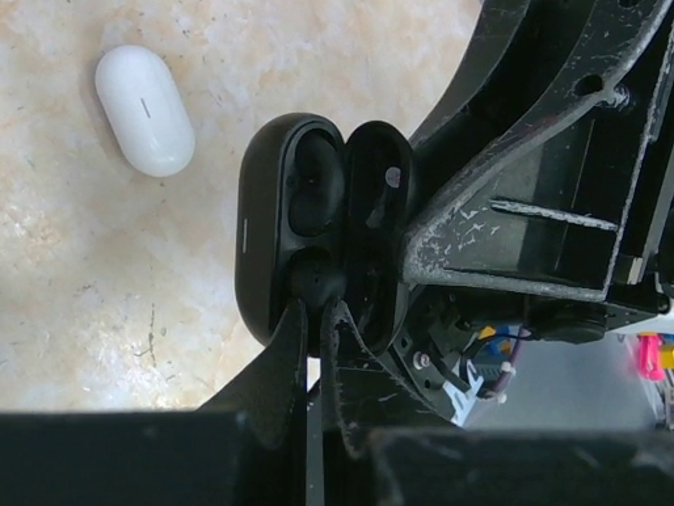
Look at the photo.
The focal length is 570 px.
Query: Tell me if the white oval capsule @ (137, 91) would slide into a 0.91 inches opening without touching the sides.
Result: No
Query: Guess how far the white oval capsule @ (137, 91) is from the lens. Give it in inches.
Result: 10.9 inches
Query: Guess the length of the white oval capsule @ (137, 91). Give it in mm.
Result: 66 millimetres
